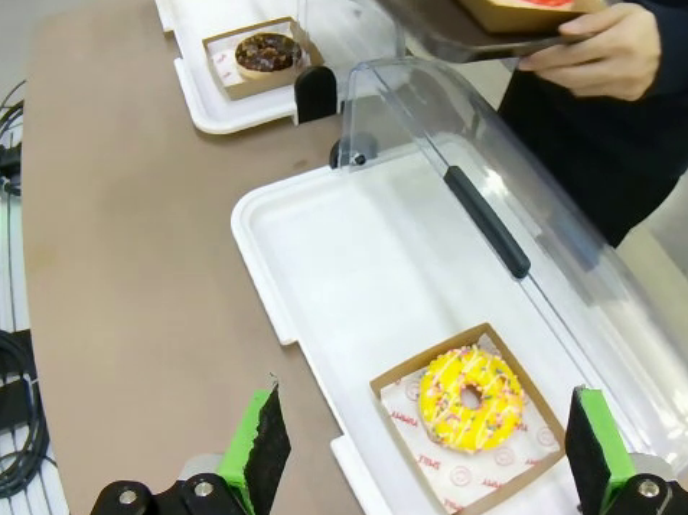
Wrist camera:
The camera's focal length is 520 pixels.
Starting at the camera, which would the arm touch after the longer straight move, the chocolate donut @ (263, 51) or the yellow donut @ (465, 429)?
the chocolate donut
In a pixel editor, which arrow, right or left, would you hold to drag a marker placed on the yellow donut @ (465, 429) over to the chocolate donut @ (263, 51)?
left
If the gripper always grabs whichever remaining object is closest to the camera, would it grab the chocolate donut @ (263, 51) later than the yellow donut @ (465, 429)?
yes
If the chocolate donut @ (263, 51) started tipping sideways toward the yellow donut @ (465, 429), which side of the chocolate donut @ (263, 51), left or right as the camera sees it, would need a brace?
right
